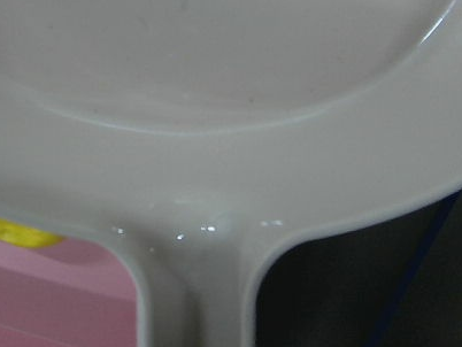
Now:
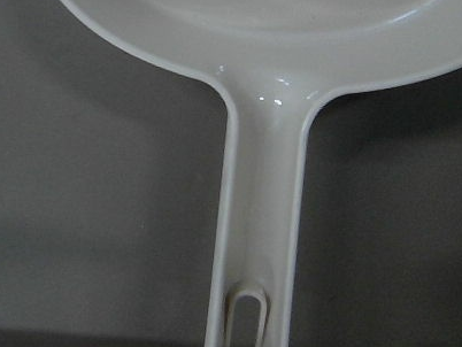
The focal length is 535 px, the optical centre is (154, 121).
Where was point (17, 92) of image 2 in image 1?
out of view
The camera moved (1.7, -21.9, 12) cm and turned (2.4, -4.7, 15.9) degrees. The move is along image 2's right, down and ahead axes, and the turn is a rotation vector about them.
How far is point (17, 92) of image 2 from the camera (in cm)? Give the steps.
Match in image 1: out of view, so can't triangulate
Estimated depth ≈ 24.6 cm
